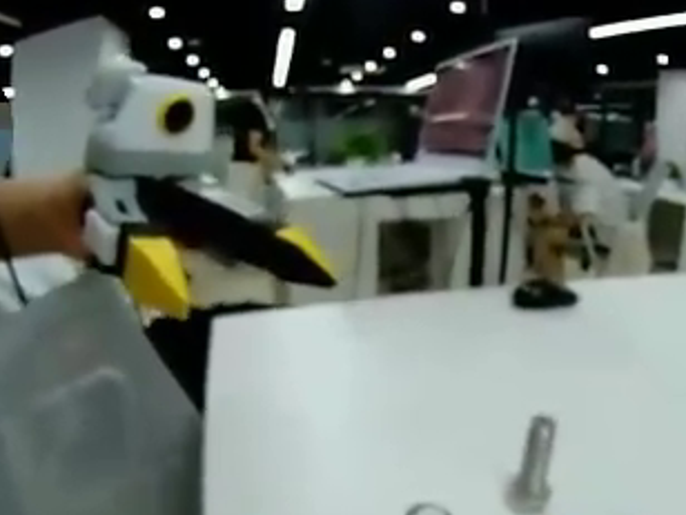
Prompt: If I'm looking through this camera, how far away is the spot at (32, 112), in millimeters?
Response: Estimated at 3004 millimeters.

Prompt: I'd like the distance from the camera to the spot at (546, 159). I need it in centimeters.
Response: 204.0 centimeters, roughly.

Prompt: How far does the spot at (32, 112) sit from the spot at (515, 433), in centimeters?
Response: That's roughly 394.8 centimeters.

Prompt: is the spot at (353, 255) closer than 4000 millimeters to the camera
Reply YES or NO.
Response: YES

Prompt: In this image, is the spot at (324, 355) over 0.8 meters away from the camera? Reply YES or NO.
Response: NO

